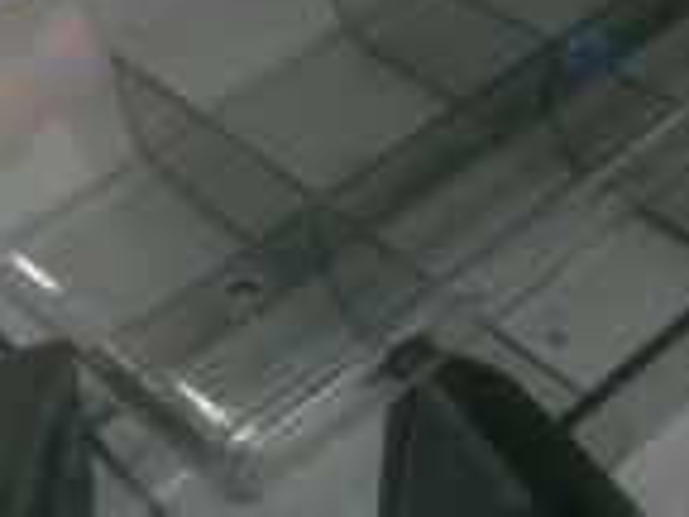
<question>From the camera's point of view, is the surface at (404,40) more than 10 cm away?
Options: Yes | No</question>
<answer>Yes</answer>
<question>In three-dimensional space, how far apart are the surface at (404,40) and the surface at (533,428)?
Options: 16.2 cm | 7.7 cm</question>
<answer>16.2 cm</answer>
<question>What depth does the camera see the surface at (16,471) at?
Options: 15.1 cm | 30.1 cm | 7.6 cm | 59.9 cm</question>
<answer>7.6 cm</answer>
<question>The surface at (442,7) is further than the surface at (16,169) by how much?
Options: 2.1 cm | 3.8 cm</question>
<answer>3.8 cm</answer>
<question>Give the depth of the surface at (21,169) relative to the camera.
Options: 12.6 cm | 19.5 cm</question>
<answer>19.5 cm</answer>
